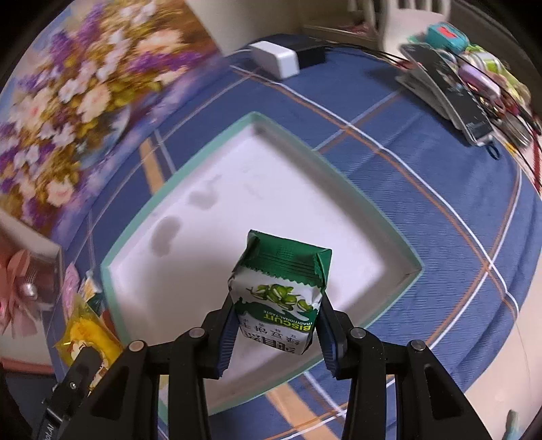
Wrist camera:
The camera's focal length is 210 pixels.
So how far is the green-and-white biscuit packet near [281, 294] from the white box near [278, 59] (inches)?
approx. 12 in
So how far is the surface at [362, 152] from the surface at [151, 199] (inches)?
approx. 9 in
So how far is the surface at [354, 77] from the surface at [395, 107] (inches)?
approx. 3 in
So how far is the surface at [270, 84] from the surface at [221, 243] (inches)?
approx. 10 in
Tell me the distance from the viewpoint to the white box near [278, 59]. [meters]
approx. 0.22 m
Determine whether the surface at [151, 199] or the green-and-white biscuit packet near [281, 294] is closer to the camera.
the green-and-white biscuit packet near [281, 294]
